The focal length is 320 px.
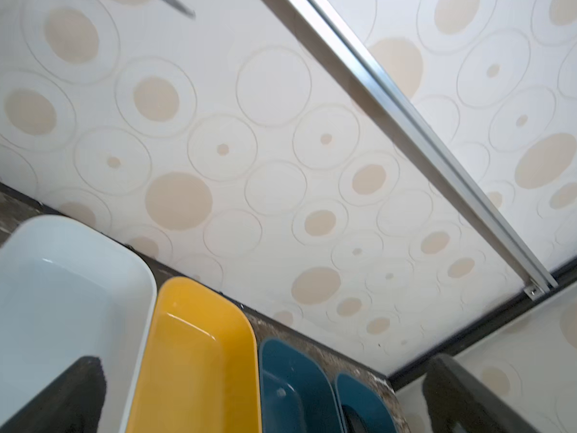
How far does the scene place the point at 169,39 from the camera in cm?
37.2

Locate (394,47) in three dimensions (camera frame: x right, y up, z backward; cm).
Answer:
(14.1, 21.3, -43.2)

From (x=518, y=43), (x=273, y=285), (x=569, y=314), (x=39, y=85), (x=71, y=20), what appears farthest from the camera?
(x=569, y=314)

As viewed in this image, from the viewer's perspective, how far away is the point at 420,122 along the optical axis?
466 mm

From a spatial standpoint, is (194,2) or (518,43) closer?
(194,2)

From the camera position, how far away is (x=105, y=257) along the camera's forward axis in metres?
0.40

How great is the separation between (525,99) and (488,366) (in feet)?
1.95

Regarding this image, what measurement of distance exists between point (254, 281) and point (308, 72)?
0.39 metres

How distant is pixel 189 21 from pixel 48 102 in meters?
0.21

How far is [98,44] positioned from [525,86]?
1.971 ft

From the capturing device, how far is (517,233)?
649mm

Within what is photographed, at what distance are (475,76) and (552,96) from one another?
144mm

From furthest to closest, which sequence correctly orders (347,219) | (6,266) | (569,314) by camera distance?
(569,314), (347,219), (6,266)

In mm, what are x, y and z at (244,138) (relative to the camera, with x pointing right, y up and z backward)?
(-68, 109, -470)

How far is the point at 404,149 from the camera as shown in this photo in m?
0.54

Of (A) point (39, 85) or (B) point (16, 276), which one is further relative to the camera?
(A) point (39, 85)

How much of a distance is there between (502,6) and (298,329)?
2.148ft

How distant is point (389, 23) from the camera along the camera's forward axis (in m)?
0.41

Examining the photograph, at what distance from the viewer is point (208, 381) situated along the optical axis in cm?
45.7

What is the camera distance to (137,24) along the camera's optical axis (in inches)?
13.98

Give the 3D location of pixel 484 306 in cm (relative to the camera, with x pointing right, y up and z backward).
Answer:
(46.6, -19.9, -83.8)

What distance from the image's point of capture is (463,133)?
1.751 ft

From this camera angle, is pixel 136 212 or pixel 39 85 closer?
pixel 39 85
